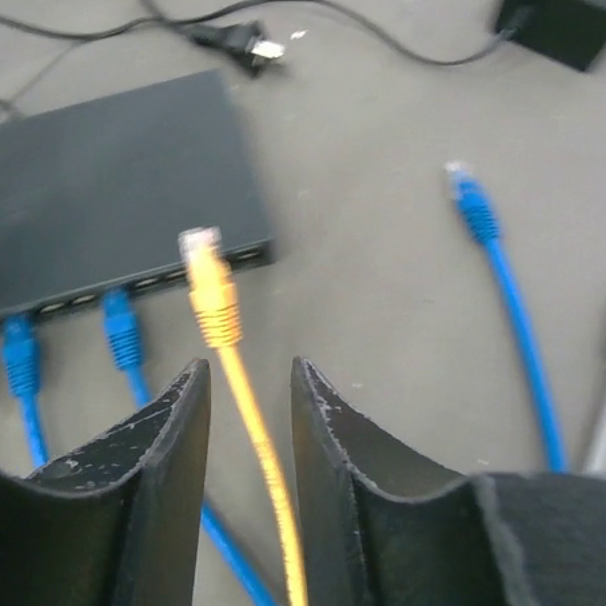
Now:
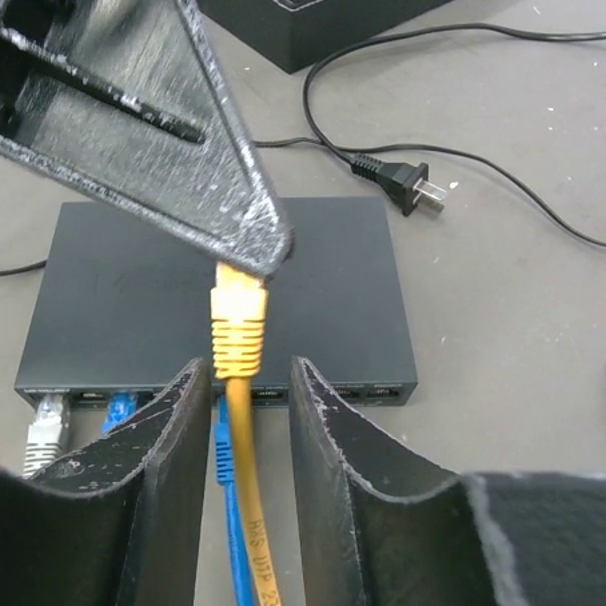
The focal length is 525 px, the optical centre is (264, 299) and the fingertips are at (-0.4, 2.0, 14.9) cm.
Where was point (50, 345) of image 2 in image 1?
out of view
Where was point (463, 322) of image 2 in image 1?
[319, 171]
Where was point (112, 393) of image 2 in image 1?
[5, 316]
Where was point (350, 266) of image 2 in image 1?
[197, 144]
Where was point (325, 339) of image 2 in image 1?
[185, 220]
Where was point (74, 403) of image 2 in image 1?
out of view
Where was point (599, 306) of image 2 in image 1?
[442, 124]
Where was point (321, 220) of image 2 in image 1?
[170, 104]
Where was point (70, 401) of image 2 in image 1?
out of view
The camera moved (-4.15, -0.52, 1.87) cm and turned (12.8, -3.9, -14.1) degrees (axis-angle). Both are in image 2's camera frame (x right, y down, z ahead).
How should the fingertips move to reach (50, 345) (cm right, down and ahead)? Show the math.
Match in image 1: out of view, so can't triangulate
Depth by eye ~ 21.3 cm
Right of the camera = (x - centre x) * depth / focal length = (50 - 264) * 21.3 / 525 = -8.7 cm
Down from the camera = (y - centre y) * depth / focal length = (345 - 299) * 21.3 / 525 = 1.9 cm
From the fingertips = (right, down, depth) - fingertips = (-8.7, 1.9, 21.3) - (-0.4, 2.0, 14.9) = (-8.3, -0.1, 6.4) cm
Between the fingers? no
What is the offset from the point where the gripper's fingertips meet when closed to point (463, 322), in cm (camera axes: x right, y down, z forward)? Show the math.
Match in image 1: (319, 171)
Lens distortion: small
Corrected for the turn = (319, 171) rotated by (-12.8, 3.9, 14.1) degrees = (368, 310)
Disparity in x = 368 - 463 = -95 px
Pixels from centre = 368 - 264 = 104 px
Depth = (focal length * move right - pixels from centre * move ahead) / disparity = (525 * (-4.15) - 104 * 1.87) / (-95) = (-2178.75 - 194.48) / (-95) = -2373.23 / (-95) = 25.0 cm
Right of the camera = (x - centre x) * depth / focal length = (463 - 264) * 25.0 / 525 = 9.5 cm
Down from the camera = (y - centre y) * depth / focal length = (322 - 299) * 25.0 / 525 = 1.1 cm
From the fingertips = (right, down, depth) - fingertips = (9.5, 1.1, 25.0) - (-0.4, 2.0, 14.9) = (9.9, -0.9, 10.1) cm
Between the fingers? no
